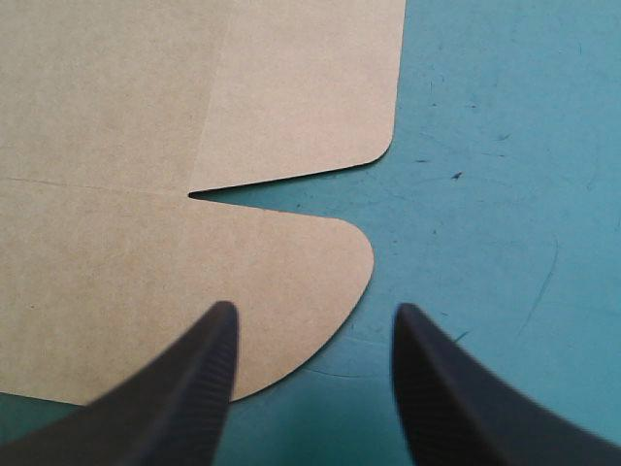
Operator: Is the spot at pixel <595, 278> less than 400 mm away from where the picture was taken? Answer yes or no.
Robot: yes
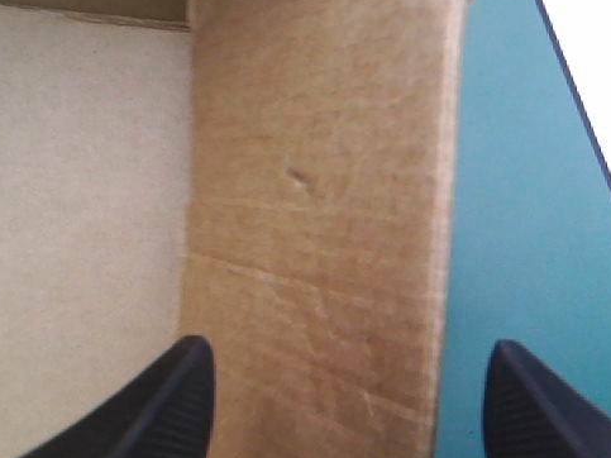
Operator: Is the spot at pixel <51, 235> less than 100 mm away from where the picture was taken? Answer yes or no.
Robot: no
